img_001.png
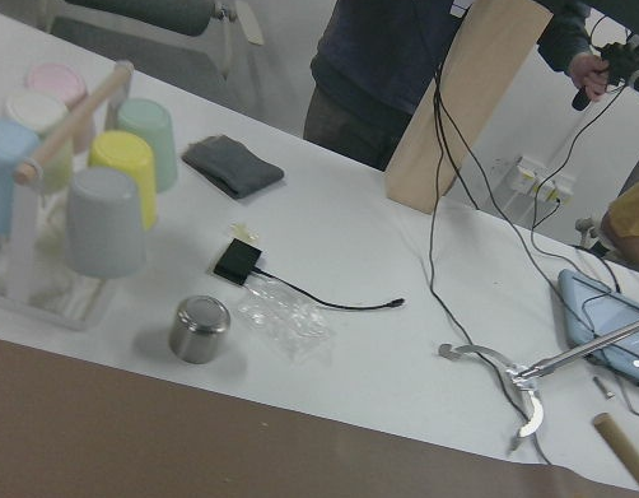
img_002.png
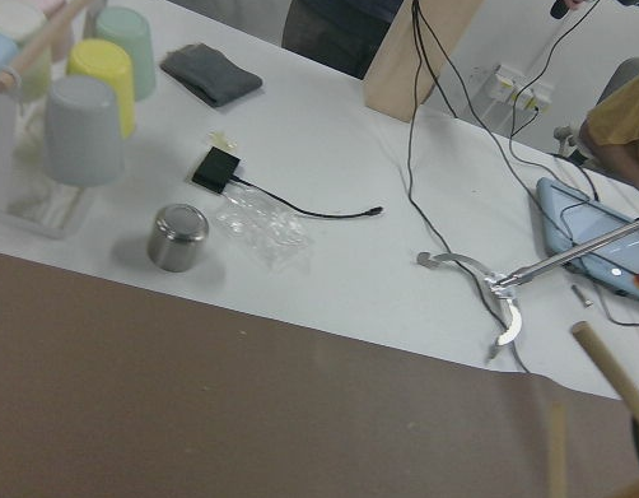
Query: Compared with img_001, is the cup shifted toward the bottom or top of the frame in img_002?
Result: Top.
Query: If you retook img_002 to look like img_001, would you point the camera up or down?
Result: Up.
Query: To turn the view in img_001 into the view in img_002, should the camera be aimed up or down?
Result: Down.
